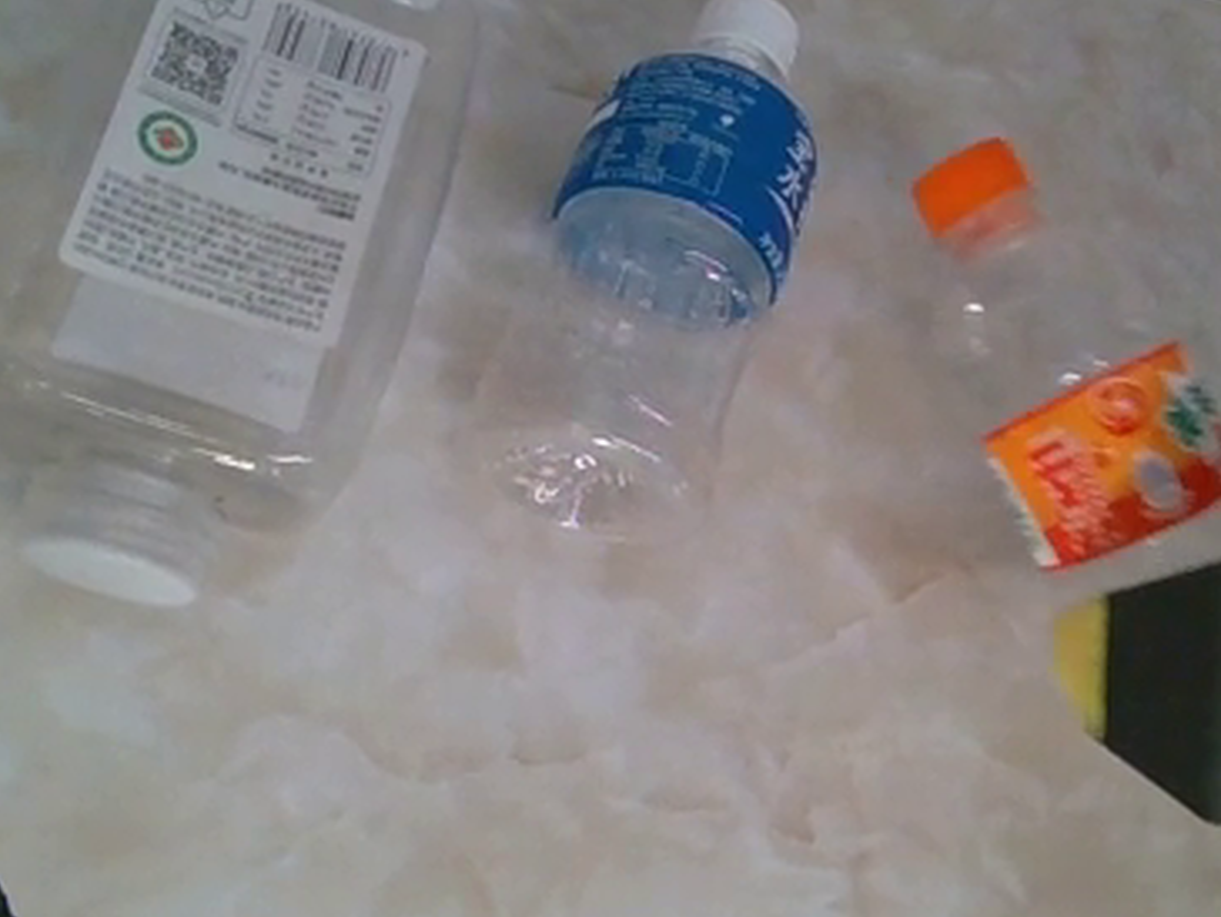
1. With a gradient filter shading the lower part of the frame, which of the blue label @ (697, 132) or the orange label @ (1135, 450) receives heavier shading?
a: the orange label
b: the blue label
a
2. Pick the item nearer the photo's left edge: the blue label @ (697, 132) or the orange label @ (1135, 450)?
a: the blue label
b: the orange label
a
3. With the photo rotated by one half turn, is the orange label @ (1135, 450) to the right or left of the blue label @ (697, 132)?
a: right
b: left
b
